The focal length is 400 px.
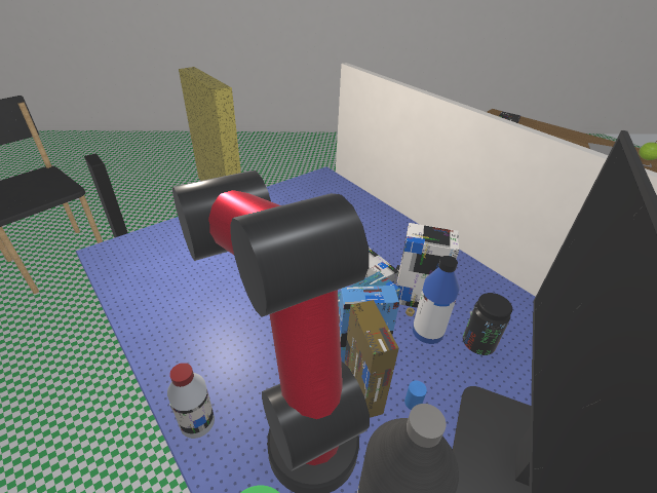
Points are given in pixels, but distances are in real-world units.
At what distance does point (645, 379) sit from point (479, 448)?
36.6cm

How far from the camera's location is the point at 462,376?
723 millimetres

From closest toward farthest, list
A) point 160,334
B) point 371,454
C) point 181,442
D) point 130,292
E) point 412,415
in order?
1. point 412,415
2. point 371,454
3. point 181,442
4. point 160,334
5. point 130,292

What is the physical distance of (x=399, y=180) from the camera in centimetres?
116.5

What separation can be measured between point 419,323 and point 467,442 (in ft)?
0.71

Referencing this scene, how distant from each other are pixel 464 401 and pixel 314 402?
32.3 centimetres

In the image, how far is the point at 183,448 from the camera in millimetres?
606

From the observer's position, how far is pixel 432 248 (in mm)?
748

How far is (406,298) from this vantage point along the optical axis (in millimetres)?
841

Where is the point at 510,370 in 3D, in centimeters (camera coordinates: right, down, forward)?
(33.8, 22.9, 73.8)

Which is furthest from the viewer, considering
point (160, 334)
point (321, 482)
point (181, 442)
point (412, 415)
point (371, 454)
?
point (160, 334)

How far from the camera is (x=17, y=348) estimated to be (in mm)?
1842

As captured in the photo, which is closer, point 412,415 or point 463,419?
point 412,415

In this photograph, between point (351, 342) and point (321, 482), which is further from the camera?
point (351, 342)

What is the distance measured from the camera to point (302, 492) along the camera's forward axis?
55.2 cm

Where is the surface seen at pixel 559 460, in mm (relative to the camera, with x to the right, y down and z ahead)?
(245, 227, 422)

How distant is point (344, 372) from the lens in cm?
53.8

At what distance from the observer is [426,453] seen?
0.33m

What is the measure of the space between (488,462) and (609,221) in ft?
1.27

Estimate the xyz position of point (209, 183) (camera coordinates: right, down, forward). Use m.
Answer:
(-0.159, -0.084, 0.532)

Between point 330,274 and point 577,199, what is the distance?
650 millimetres

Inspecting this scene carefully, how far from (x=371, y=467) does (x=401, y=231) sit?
2.485ft

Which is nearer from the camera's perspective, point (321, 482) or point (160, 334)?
point (321, 482)
